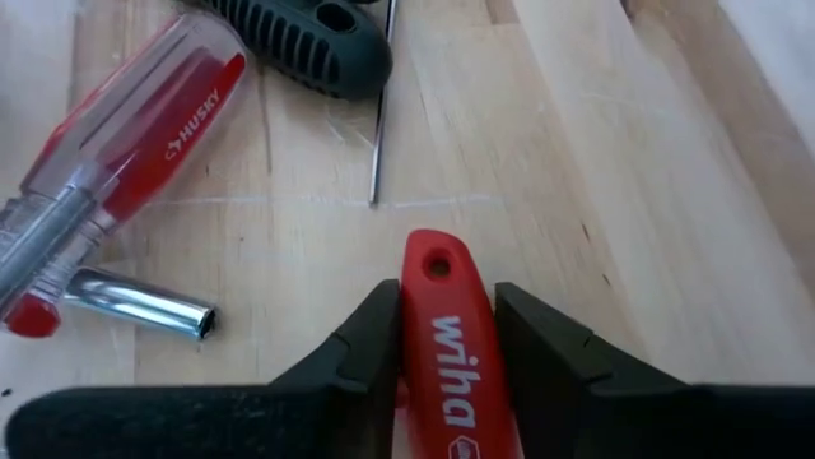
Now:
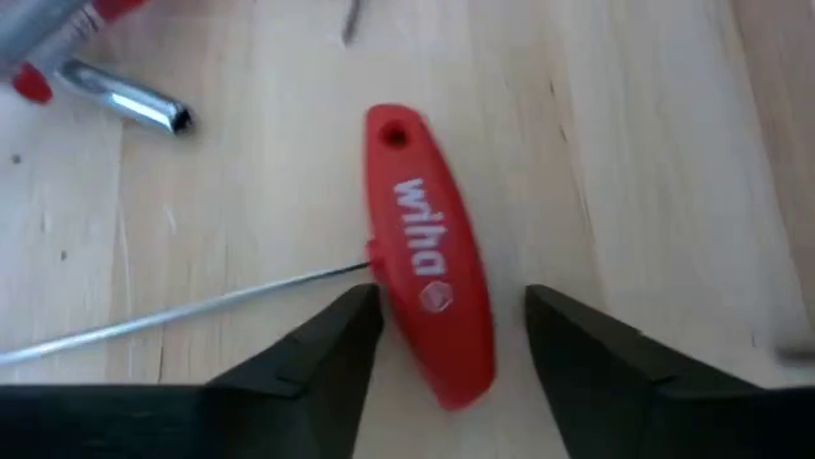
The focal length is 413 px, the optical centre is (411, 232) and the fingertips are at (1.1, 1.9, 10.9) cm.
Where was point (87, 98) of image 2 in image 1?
[94, 311]
